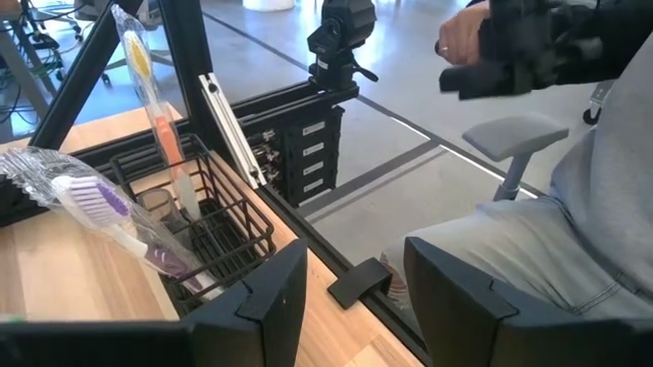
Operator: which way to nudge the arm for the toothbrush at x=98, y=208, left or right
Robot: Left.
